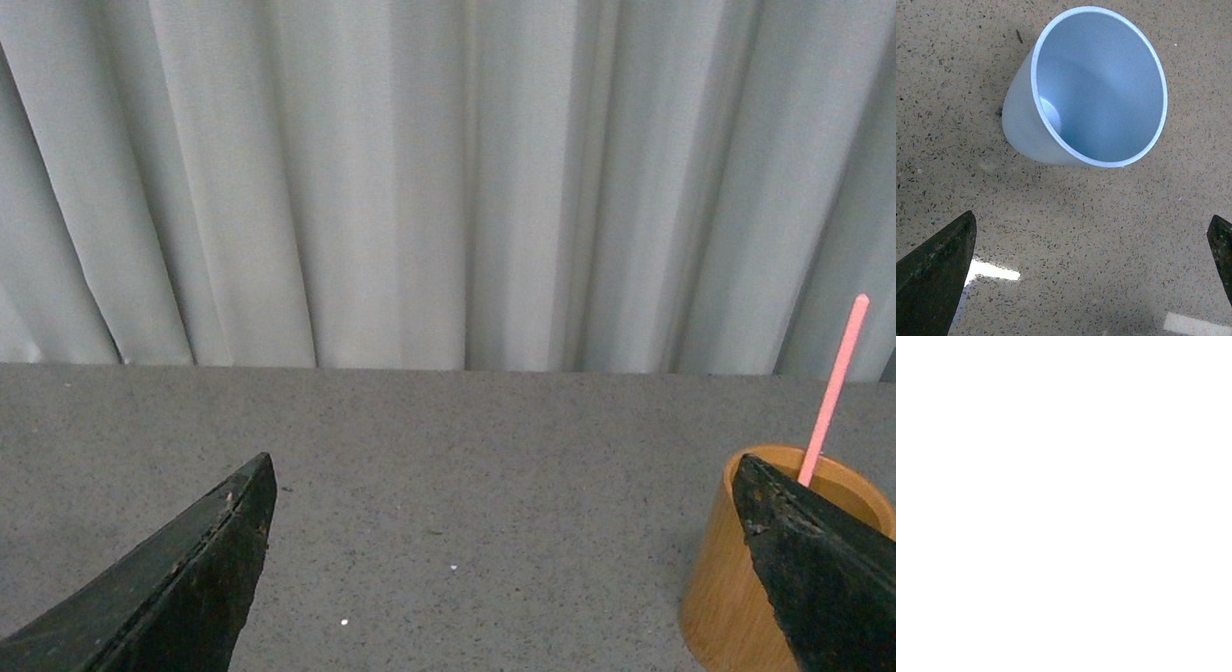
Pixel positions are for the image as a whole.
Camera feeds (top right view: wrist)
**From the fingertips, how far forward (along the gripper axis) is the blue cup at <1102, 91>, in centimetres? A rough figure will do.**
11 centimetres

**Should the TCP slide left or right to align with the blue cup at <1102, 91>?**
right

